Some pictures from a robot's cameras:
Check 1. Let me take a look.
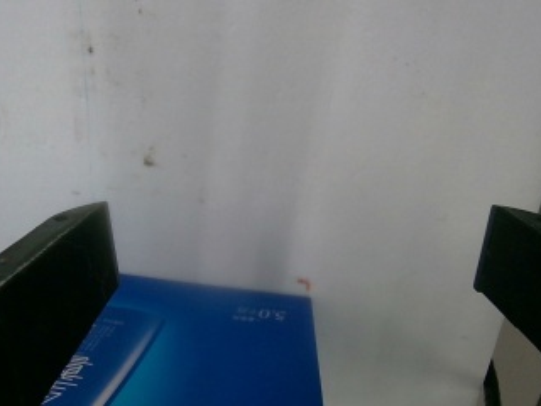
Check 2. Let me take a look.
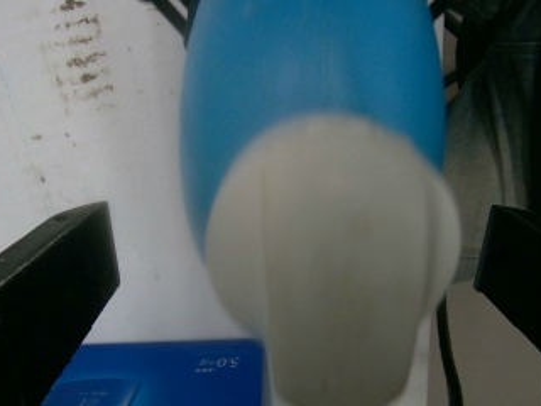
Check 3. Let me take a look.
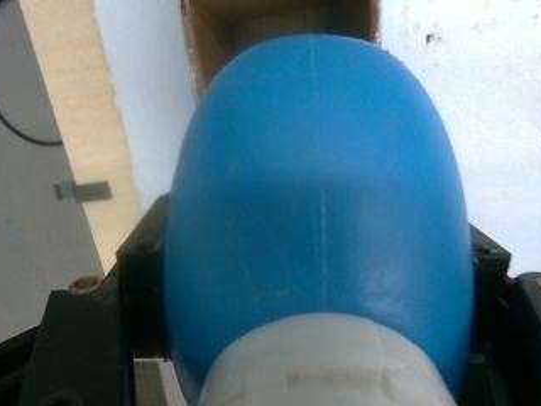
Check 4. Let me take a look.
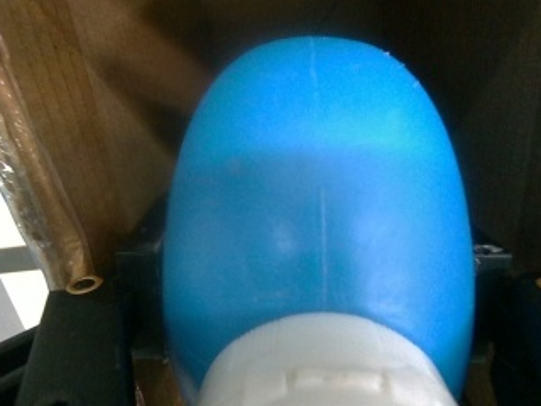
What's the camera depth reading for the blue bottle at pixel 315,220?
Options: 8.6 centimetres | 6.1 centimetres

6.1 centimetres

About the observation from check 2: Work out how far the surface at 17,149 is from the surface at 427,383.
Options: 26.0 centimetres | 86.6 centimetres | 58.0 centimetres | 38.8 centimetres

38.8 centimetres

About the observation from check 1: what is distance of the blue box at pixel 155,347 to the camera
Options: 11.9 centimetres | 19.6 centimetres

19.6 centimetres

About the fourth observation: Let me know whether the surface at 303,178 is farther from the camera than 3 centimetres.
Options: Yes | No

Yes

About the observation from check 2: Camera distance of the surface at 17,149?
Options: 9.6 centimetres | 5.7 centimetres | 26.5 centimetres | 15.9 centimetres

26.5 centimetres

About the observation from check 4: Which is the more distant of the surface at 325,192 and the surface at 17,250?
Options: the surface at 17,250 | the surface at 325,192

the surface at 17,250

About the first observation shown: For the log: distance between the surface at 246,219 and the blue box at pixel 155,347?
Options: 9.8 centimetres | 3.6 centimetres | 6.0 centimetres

9.8 centimetres

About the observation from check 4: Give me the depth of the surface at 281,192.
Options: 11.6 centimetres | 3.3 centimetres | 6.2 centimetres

6.2 centimetres

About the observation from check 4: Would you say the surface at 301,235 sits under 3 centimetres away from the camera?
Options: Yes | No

No

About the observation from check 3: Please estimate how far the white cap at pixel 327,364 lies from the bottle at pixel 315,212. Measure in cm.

2.4 centimetres

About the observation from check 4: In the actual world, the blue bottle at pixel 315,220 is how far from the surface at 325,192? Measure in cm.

0.5 centimetres

